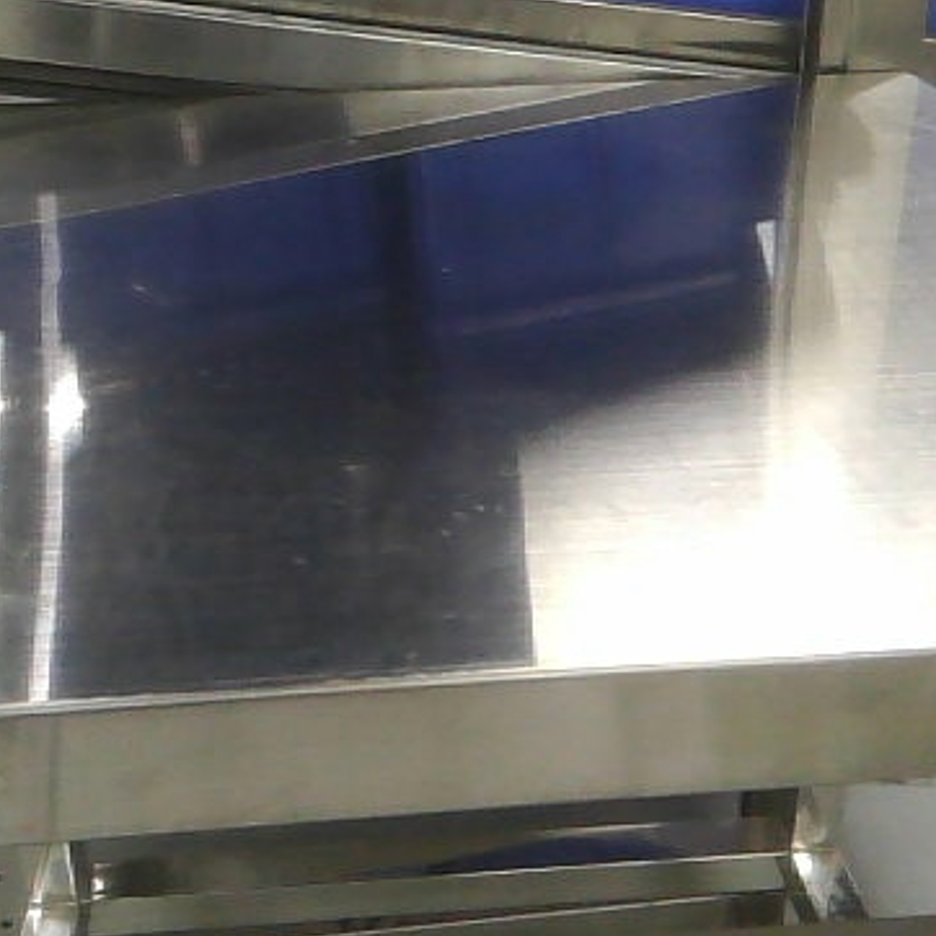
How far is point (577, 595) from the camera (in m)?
0.312
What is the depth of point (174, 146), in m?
0.799
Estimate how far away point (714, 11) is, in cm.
85.3
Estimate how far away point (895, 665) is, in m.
0.292
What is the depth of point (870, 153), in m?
0.824
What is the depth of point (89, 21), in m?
0.762
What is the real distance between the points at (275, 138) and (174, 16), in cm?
9.5
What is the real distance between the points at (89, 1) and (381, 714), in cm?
60.5
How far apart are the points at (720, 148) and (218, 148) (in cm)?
35.3
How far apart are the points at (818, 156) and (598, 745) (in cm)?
61.2
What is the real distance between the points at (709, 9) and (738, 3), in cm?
2.0
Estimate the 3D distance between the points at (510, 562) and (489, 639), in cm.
3.2
